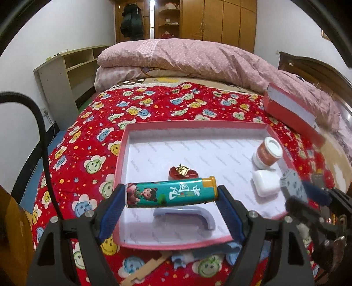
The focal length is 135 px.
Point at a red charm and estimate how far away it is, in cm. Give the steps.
Pixel: (183, 172)
Edge pixels: (168, 172), (196, 172)
Apparent size = 196 - 168 = 28 px
Actual size ≈ 3.8 cm
Distance = focal length * actual size / apparent size = 135 * 3.8 / 28 = 18.3 cm
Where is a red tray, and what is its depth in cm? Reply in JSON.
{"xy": [123, 167], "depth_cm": 17.6}
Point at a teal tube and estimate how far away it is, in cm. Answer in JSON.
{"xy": [170, 195], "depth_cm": 10.7}
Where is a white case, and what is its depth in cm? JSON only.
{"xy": [266, 183], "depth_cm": 15.6}
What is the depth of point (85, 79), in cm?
137.3
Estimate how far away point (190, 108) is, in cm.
30.8
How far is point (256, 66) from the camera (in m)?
0.54
